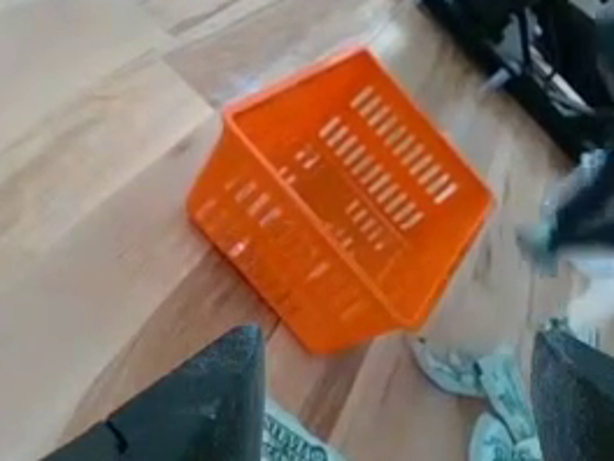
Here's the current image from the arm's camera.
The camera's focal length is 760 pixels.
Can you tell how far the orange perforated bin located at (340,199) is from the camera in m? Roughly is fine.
Maybe 0.42m.

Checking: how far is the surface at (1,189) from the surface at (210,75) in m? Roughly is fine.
The distance is about 0.15m.

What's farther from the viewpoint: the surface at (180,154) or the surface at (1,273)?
I think the surface at (180,154).

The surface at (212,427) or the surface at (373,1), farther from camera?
The surface at (373,1) lies farther out.

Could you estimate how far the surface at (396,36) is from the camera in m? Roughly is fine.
Depth: 0.60m.

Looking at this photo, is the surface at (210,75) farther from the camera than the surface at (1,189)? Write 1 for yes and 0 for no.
1

